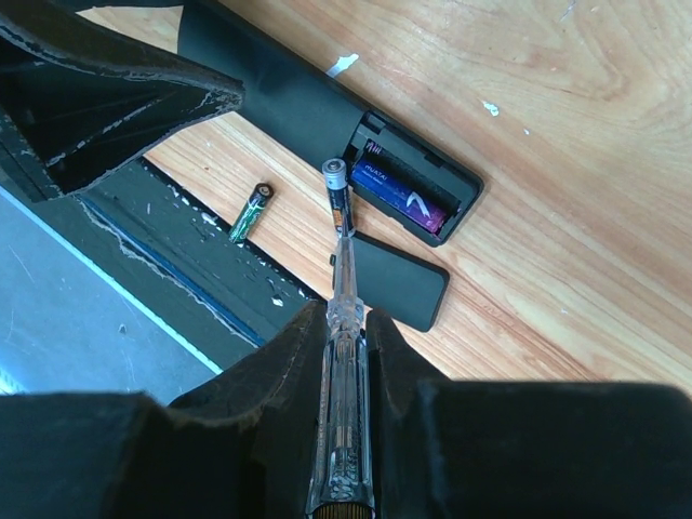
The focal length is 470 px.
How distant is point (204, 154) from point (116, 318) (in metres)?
0.207

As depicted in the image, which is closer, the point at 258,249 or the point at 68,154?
the point at 68,154

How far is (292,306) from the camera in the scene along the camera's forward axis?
28.0 centimetres

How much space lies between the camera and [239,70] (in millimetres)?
202

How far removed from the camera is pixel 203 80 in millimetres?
167

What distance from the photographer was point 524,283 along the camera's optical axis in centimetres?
19.8

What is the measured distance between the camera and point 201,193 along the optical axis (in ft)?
0.888

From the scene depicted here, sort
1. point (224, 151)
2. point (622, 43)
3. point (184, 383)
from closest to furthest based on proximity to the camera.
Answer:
1. point (622, 43)
2. point (224, 151)
3. point (184, 383)

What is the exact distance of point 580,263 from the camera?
0.596ft

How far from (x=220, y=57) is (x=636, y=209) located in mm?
179

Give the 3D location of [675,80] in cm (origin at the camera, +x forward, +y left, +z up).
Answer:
(14.0, -10.3, 5.6)

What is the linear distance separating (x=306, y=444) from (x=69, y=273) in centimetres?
37.3

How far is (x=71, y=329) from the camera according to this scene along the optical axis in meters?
0.444

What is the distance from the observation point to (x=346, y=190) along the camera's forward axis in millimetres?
203

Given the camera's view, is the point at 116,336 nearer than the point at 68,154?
No

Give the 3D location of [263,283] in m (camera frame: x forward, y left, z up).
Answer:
(0.284, 0.050, -0.015)

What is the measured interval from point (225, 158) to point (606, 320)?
0.653ft

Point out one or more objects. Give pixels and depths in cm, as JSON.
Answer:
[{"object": "screwdriver", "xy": [343, 271], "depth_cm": 16.4}]
